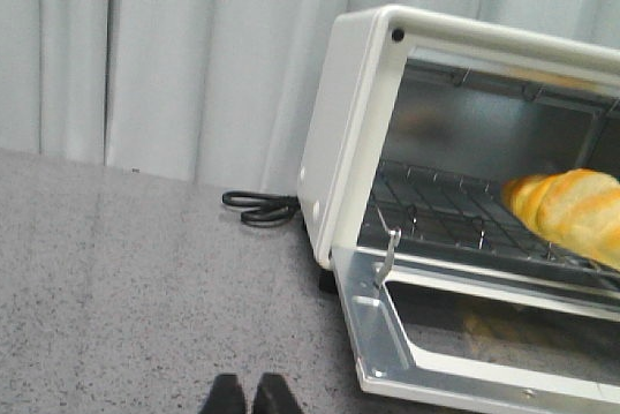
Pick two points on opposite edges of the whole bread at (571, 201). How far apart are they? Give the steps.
Physical size ≈ 5.5 cm
Edge pixels: (555, 242), (584, 169)
Size in the image = √((584 - 555)² + (242 - 169)²) = 79 px
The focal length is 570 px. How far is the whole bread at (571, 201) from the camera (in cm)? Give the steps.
Distance = focal length · physical size / size in the image = 570 · 5.5 / 79 = 39.7 cm
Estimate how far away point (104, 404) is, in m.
0.269
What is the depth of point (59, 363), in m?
0.291
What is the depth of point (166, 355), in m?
0.315
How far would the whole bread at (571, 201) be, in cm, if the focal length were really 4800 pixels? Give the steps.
Distance = focal length · physical size / size in the image = 4800 · 5.5 / 79 = 334.2 cm
